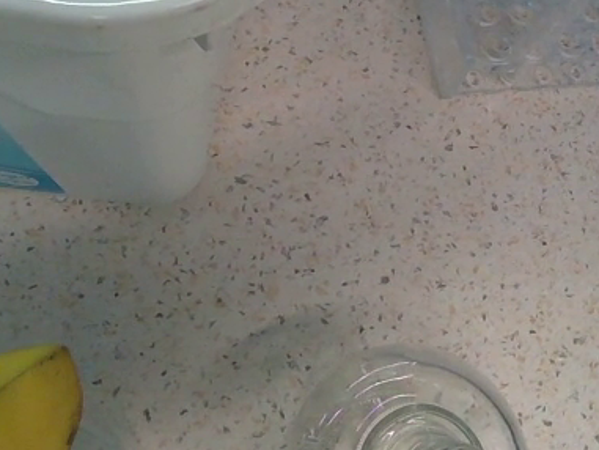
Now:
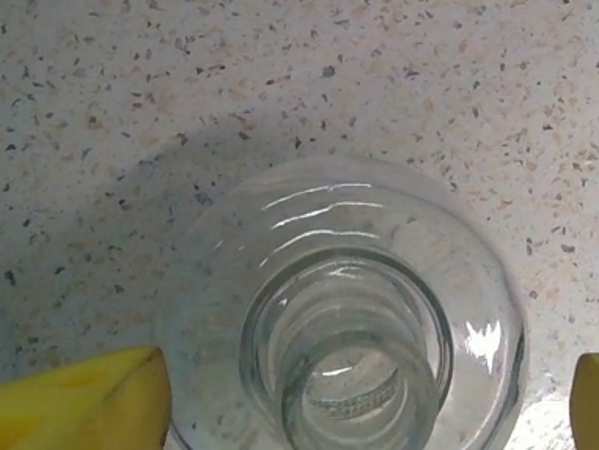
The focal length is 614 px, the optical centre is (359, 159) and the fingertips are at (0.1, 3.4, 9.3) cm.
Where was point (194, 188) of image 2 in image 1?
[286, 356]
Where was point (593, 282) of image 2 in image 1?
out of view
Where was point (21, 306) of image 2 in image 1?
[152, 438]
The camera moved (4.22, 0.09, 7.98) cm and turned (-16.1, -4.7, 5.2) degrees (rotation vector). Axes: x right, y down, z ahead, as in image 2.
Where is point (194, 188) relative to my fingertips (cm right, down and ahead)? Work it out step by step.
In image 1: (286, 356)
Lens distortion: small
Corrected for the turn = (286, 356) rotated by (16.1, 4.7, -5.2) degrees = (349, 180)
Parallax in x = 349 - 194 = 155 px
Pixels from centre = 349 - 359 = -10 px
Depth = (focal length * move right - pixels from centre * move ahead) / parallax = (614 * 4.22 - (-10) * 7.98) / 155 = (2591.08 - (-79.8)) / 155 = 2670.88 / 155 = 17.2 cm
Right of the camera = (x - centre x) * depth / focal length = (194 - 359) * 17.2 / 614 = -4.6 cm
Down from the camera = (y - centre y) * depth / focal length = (188 - 159) * 17.2 / 614 = 0.8 cm
Offset = (right, down, depth) - fingertips = (-4.6, 0.8, 17.2) - (0.1, 3.4, 9.3) = (-4.7, -2.6, 7.9) cm
Between the fingers? no
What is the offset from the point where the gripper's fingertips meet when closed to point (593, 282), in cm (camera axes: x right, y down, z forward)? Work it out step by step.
In image 1: out of view, so can't triangulate
Estimated depth: about 17.7 cm
Right of the camera = (x - centre x) * depth / focal length = (593 - 359) * 17.7 / 614 = 6.7 cm
Down from the camera = (y - centre y) * depth / focal length = (282 - 159) * 17.7 / 614 = 3.5 cm
Offset = (right, down, depth) - fingertips = (6.7, 3.5, 17.7) - (0.1, 3.4, 9.3) = (6.6, 0.1, 8.4) cm
Between the fingers? no
